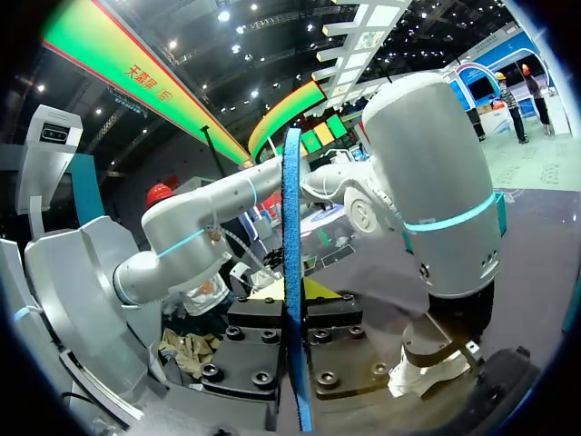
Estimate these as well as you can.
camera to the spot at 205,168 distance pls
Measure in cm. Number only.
702.1
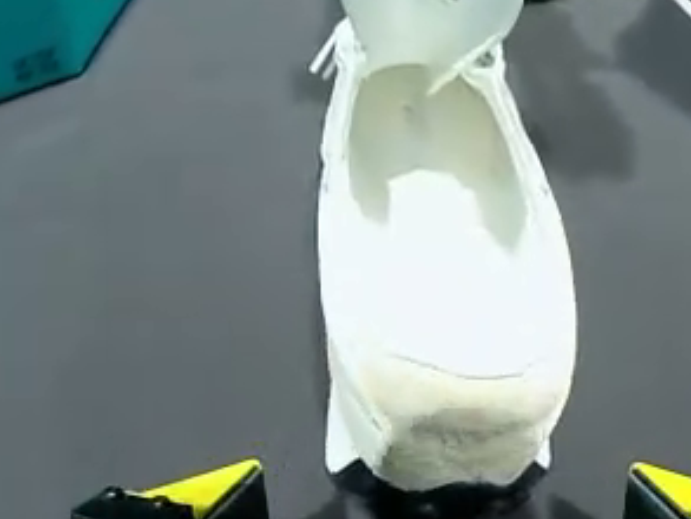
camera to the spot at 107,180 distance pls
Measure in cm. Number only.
30.7
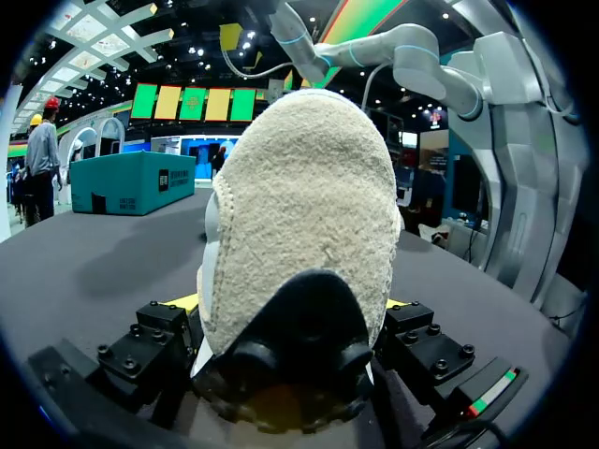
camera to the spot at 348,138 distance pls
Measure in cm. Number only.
6.2
